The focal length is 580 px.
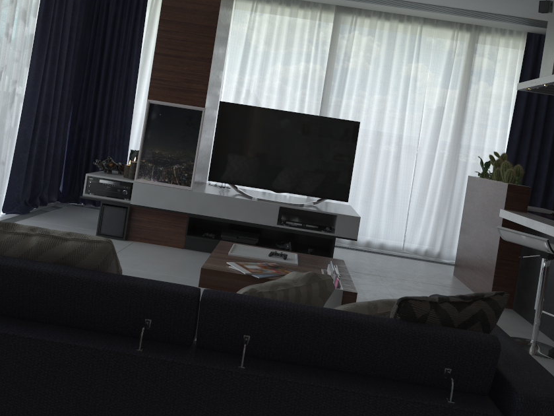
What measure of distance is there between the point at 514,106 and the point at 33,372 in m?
5.83

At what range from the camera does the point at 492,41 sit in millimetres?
6139

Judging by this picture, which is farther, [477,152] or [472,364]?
[477,152]

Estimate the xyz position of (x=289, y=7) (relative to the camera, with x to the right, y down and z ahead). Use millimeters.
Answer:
(143, -2200, 6223)

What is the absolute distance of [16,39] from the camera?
4800 millimetres

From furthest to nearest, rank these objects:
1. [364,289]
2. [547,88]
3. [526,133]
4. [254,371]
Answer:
[526,133] → [547,88] → [364,289] → [254,371]

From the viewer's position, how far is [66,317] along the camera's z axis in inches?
65.3

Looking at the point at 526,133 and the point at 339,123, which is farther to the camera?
the point at 526,133

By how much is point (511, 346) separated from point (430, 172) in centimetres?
453

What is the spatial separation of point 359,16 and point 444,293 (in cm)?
310

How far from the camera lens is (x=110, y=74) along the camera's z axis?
6195 millimetres

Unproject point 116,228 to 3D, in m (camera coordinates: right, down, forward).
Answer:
(-1.35, 0.17, 4.94)

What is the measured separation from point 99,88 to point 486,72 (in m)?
4.24

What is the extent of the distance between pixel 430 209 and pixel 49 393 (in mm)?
5305

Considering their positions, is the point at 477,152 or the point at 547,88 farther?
the point at 477,152

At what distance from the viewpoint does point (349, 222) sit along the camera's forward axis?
4875mm

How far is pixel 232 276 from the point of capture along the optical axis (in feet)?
9.88

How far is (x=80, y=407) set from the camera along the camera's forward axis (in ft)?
5.21

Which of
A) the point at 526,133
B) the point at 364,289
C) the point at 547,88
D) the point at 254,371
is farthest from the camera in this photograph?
the point at 526,133

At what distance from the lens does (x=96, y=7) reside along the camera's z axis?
241 inches

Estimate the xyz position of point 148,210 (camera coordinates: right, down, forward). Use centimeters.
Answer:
(-109, 2, 496)

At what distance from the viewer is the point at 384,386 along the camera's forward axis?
1.62 metres

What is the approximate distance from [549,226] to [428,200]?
105 inches
